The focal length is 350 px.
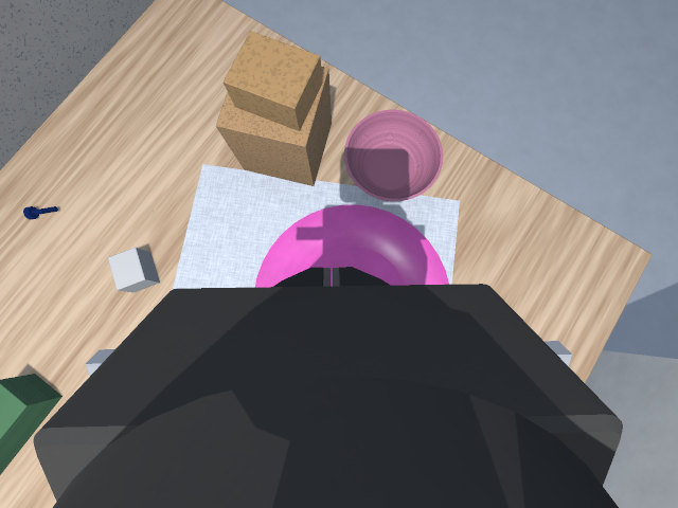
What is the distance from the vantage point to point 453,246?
39.1 centimetres

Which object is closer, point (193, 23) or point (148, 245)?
point (148, 245)

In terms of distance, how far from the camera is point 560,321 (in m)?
0.38

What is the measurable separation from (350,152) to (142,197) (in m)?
0.25

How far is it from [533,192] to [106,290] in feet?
1.62

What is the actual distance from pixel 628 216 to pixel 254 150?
1.22 m

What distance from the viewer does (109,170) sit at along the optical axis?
41.2 centimetres

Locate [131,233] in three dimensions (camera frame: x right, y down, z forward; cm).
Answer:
(-23.6, -2.4, 39.7)

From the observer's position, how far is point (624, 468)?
0.56 meters

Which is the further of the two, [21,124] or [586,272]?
[21,124]

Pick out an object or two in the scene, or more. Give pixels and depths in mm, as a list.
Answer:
- block [134,270]: 357 mm
- bolt [36,213]: 393 mm
- bowl [393,155]: 407 mm
- box [274,80]: 284 mm

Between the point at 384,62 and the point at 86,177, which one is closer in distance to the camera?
the point at 86,177

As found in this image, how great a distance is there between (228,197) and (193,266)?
8.8 centimetres

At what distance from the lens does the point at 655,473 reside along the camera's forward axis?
1.683ft

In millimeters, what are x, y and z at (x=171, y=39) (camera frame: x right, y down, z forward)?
(-215, -274, 445)

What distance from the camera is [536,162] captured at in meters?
1.11

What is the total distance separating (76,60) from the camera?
1.618ft

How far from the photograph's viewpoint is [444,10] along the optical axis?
1.22m
